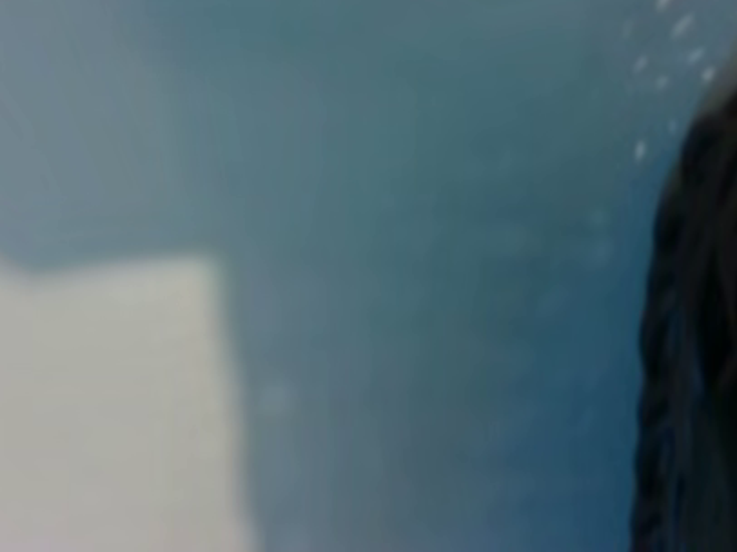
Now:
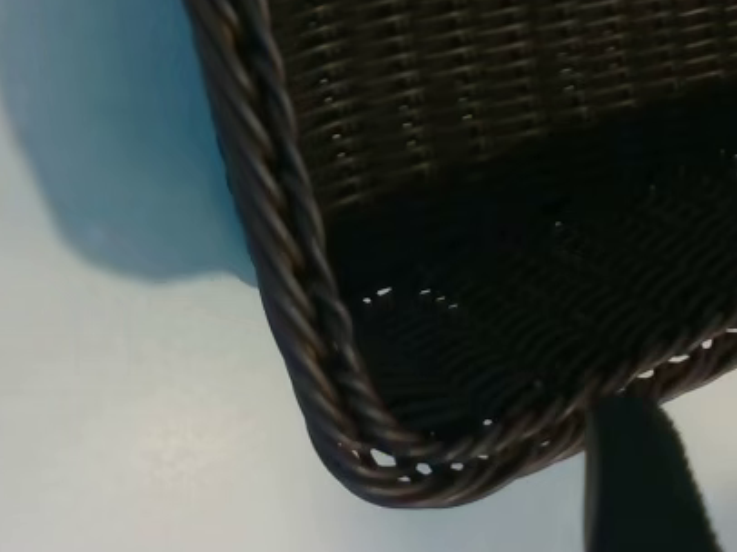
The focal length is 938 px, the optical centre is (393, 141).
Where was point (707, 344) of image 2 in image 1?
out of view
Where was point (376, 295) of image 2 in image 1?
out of view
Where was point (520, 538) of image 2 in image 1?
out of view
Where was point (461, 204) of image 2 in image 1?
out of view
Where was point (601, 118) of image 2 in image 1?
out of view
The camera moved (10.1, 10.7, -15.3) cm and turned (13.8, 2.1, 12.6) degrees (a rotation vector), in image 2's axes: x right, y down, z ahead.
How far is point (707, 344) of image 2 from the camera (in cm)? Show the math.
Match in image 1: out of view, so can't triangulate
Estimated depth: about 26.3 cm
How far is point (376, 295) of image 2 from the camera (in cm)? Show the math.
Match in image 1: out of view, so can't triangulate
Estimated depth: about 30.5 cm
